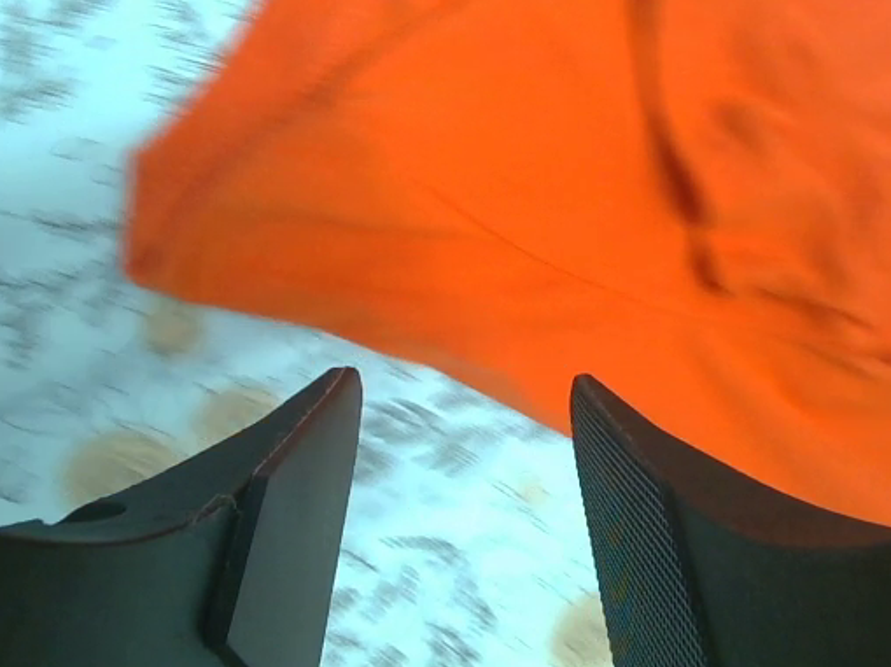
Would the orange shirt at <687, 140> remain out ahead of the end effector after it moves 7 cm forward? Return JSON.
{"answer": true}
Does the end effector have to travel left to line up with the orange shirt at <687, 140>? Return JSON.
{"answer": false}
